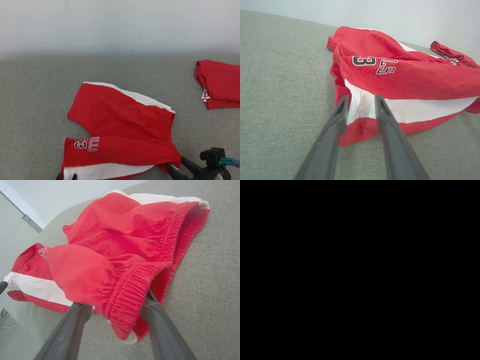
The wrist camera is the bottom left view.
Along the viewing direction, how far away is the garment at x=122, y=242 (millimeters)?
187 millimeters.
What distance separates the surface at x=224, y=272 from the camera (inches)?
4.9 inches.
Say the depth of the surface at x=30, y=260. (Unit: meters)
0.240 meters.
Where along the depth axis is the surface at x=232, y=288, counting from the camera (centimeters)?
11.5 centimeters.
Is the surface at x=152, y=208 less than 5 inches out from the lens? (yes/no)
No.
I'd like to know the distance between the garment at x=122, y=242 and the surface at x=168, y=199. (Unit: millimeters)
96 millimeters.
